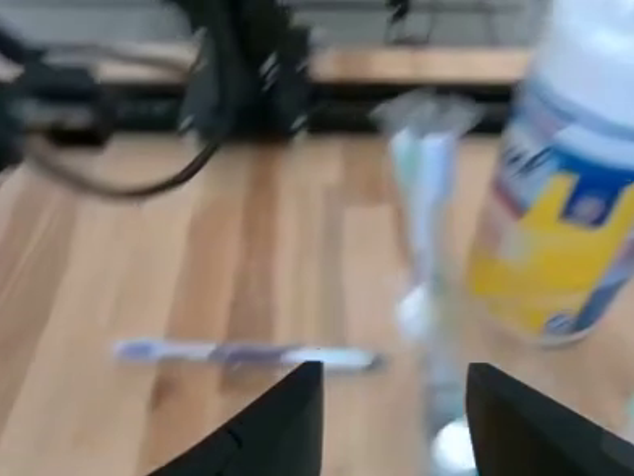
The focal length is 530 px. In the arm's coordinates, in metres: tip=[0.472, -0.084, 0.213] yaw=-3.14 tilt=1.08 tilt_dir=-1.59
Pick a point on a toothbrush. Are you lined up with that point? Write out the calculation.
Toothbrush: pixel (149, 350)
Where the gripper would land if it went straight down: below the picture
Gap right in the picture ≈ -0.141 m
Gap up in the picture ≈ 0.154 m
Picture right, in the arm's axes = (cos(yaw), sin(yaw)) = (cos(-3.14), sin(-3.14)) = (-1.000, -0.002)
Picture up, in the arm's axes = (-sin(yaw), cos(yaw)) = (0.002, -1.000)
Move = gap right · picture right + gap up · picture up = -0.141 · (-1.000, -0.002) + 0.154 · (0.002, -1.000) = (0.141, -0.154) m
New position = tip + move = (0.472, -0.084) + (0.141, -0.154) = (0.613, -0.238) m
Length of the move = √(0.141² + (-0.154)²) = 0.209 m
Lined up (within 0.02 m)? 0.209 ≥ 0.02, so no
